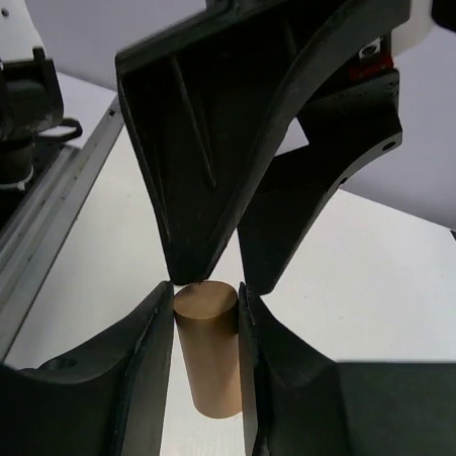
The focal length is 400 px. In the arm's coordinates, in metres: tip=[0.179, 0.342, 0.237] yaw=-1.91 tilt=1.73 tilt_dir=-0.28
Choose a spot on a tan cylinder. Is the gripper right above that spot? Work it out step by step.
Tan cylinder: pixel (206, 303)
Where the gripper would land: (206, 292)
Error right in the picture ~ -0.001 m
Error up in the picture ~ -0.009 m
Picture right, in the arm's axes = (cos(yaw), sin(yaw)) = (cos(-1.91), sin(-1.91)) = (-0.333, -0.943)
Picture up, in the arm's axes = (-sin(yaw), cos(yaw)) = (0.943, -0.333)
Move = error right * picture right + error up * picture up = -0.001 * (-0.333, -0.943) + (-0.009) * (0.943, -0.333) = (-0.008, 0.004) m
Target = tip + move = (0.179, 0.342) + (-0.008, 0.004) = (0.171, 0.346) m
Distance to move = sqrt((-0.008)**2 + 0.004**2) = 0.009 m
Lined up (within 0.02 m)? 0.009 < 0.02, so yes
